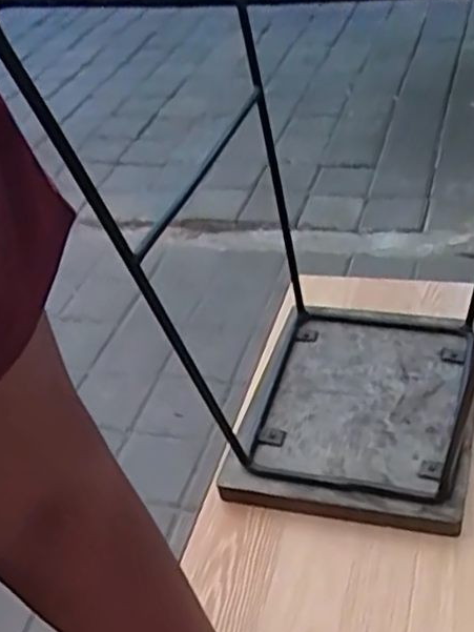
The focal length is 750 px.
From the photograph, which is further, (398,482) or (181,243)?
(181,243)

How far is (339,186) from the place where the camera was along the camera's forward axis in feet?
9.387

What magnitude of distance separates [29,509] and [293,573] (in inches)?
13.03

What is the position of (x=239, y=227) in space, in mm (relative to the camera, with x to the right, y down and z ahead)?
(11, -312, 2724)

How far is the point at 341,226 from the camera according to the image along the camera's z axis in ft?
8.459

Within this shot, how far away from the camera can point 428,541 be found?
0.685 meters

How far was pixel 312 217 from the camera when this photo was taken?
2.632 metres

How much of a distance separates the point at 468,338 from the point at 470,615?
328 mm

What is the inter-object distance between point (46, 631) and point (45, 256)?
4.218 ft

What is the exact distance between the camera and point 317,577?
2.204 ft

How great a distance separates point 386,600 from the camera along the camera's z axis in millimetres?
643

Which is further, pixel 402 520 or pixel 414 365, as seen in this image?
pixel 414 365

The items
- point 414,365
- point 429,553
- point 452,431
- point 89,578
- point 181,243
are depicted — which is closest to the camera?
point 89,578

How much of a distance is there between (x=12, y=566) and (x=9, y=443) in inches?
3.19

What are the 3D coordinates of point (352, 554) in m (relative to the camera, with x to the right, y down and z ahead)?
(0.110, 0.227, 0.690)

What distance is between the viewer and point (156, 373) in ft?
7.273

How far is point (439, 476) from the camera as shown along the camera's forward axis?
2.311 ft

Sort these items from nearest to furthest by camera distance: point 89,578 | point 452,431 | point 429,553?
point 89,578 → point 429,553 → point 452,431

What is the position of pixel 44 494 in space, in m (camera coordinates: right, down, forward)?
(-0.109, 0.102, 0.426)

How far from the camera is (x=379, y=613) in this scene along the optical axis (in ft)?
2.077

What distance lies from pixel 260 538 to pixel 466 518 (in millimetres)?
200

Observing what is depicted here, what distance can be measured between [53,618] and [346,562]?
0.320 meters

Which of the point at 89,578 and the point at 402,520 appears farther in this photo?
the point at 402,520
